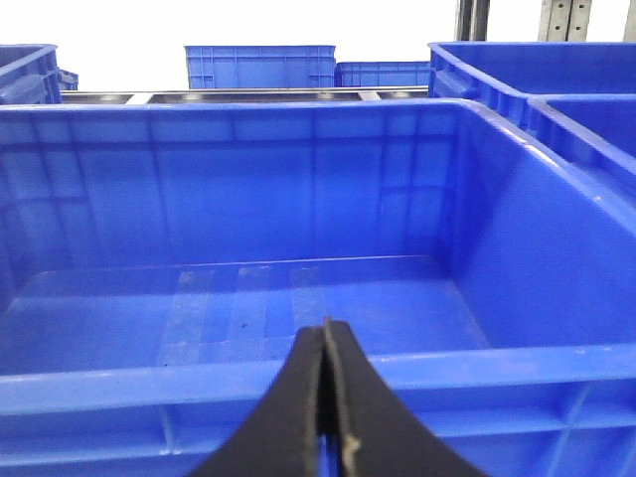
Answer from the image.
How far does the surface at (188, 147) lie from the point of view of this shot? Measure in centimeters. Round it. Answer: 41 centimeters.
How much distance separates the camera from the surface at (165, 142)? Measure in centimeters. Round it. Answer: 40 centimeters.
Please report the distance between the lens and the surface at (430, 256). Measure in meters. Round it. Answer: 0.47 meters.
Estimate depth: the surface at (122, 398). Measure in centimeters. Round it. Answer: 14 centimeters.
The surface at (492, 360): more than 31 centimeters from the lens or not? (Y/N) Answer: N.
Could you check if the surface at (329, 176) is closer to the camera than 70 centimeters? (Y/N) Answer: Y.
